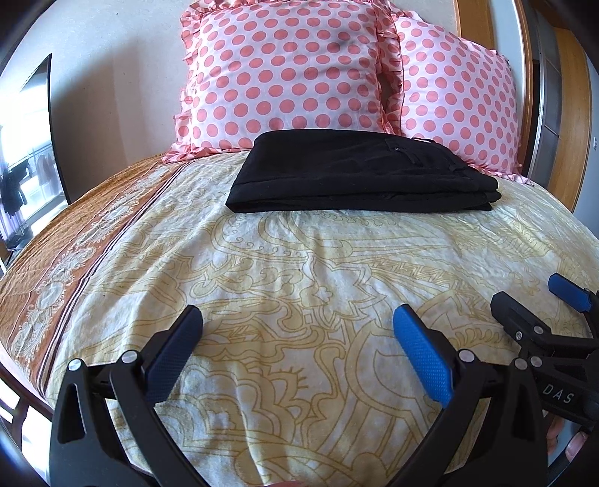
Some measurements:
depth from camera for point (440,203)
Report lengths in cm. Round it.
around 20 cm
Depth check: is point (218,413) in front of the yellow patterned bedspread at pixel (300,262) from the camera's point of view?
yes
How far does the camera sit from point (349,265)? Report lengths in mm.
around 151 mm
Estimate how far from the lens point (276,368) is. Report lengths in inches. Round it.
around 4 in
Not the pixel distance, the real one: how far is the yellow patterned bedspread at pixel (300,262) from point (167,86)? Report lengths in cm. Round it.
around 64 cm
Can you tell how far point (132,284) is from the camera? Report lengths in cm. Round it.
around 13 cm
